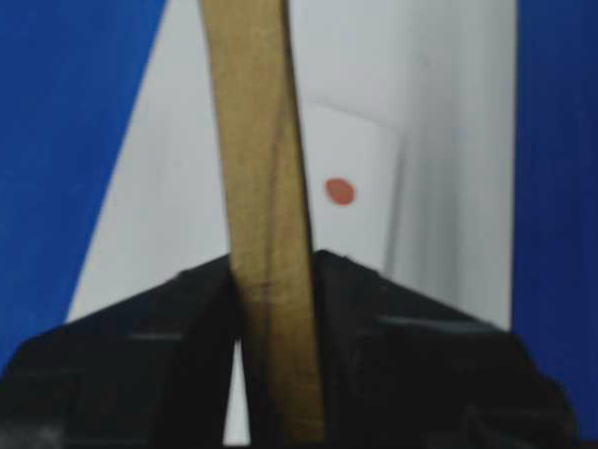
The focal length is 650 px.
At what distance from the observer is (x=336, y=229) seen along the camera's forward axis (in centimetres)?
32.3

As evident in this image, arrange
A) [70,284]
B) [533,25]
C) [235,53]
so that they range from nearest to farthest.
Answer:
[235,53] < [70,284] < [533,25]

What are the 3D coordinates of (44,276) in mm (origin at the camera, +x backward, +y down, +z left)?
(-294, 24, 116)

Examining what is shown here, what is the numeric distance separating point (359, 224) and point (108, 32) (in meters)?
0.171

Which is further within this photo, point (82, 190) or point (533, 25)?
point (533, 25)

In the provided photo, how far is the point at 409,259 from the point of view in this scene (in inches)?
13.71

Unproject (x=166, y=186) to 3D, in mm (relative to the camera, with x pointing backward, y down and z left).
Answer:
(-324, -19, 66)

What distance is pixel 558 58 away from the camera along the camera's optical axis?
0.442 m

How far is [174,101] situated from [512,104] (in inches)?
8.39

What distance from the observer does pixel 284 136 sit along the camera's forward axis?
126 millimetres

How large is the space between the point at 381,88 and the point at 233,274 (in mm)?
281

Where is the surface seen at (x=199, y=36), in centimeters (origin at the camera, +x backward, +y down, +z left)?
(-36.5, -10.6, 5.6)

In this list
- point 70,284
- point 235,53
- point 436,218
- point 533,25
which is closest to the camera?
point 235,53

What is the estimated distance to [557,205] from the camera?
39.4cm

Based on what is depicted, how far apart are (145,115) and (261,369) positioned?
0.772 ft

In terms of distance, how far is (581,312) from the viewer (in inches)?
14.55

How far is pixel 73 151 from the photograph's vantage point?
1.050 ft

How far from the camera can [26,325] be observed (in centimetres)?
28.4

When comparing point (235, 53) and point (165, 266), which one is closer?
point (235, 53)

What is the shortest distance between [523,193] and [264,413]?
301 millimetres

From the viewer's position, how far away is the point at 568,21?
1.506 ft

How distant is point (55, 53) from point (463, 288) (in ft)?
0.821
